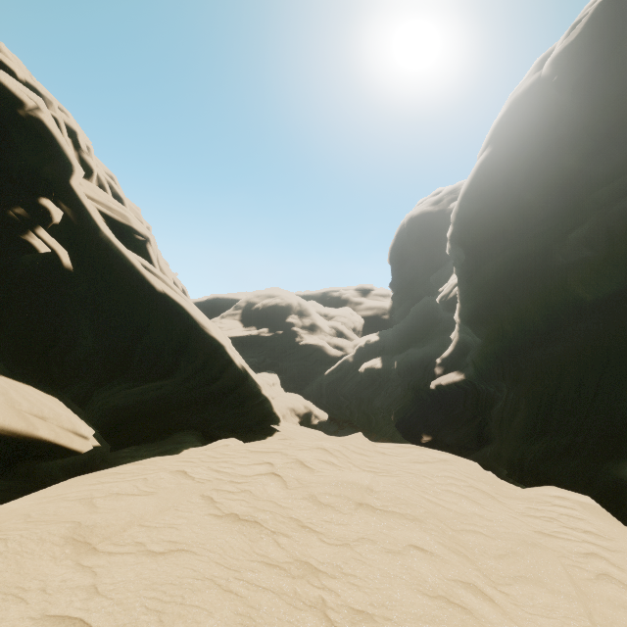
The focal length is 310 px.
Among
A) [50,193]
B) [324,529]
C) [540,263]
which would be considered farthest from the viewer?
[540,263]

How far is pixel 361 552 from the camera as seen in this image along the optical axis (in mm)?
3027

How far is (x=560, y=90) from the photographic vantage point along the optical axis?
67.4 feet

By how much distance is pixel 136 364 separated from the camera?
10891 mm

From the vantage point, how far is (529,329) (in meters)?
22.9

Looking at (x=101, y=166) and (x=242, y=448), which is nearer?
(x=242, y=448)

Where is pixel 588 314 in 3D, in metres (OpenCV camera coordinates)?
(16.79, 0.09, 19.16)

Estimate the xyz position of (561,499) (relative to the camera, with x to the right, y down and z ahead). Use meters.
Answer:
(4.16, 3.11, 5.25)

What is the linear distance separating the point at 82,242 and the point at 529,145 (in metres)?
28.0

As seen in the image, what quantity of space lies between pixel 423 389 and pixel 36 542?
42285 millimetres

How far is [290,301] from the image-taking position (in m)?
68.2

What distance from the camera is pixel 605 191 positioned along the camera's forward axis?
59.2 ft

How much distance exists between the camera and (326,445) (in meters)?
5.75

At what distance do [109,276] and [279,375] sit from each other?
62.2 meters

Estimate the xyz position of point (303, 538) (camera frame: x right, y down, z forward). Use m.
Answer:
(-0.10, 2.22, 3.10)

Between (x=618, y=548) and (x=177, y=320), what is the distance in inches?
478

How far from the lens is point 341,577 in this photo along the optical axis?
2.65 m

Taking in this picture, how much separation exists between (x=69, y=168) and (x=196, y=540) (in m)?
9.84

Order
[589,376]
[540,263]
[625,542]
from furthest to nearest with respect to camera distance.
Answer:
[540,263] > [589,376] > [625,542]

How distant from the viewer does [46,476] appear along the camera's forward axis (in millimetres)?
7000

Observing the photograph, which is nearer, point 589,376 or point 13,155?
point 13,155

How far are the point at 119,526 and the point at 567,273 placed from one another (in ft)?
82.6

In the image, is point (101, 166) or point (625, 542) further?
point (101, 166)
